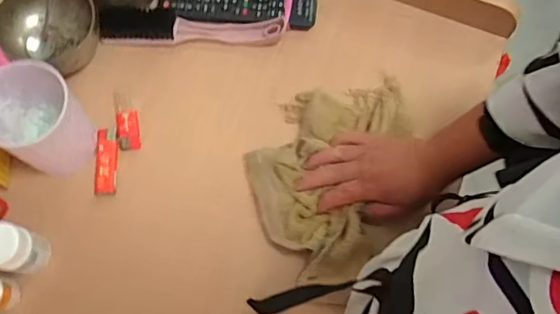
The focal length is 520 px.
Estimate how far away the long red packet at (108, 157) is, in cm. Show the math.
Opposite edges: (109, 129), (105, 194)
Actual span ≈ 7.6 cm
Span in the image = √((109 - 105)² + (194 - 129)²) = 65 px
Depth = focal length · actual span / span in the image = 520 · 7.6 / 65 = 60.8 cm
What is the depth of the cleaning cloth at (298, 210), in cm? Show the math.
Opposite edges: (326, 91), (326, 282)
Actual span ≈ 21.4 cm
Span in the image = 282 - 91 = 191 px
Depth = focal length · actual span / span in the image = 520 · 21.4 / 191 = 58.3 cm
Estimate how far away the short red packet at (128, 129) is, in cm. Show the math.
Opposite edges: (127, 109), (130, 149)
Actual span ≈ 4.7 cm
Span in the image = √((130 - 127)² + (149 - 109)²) = 40 px
Depth = focal length · actual span / span in the image = 520 · 4.7 / 40 = 61.1 cm
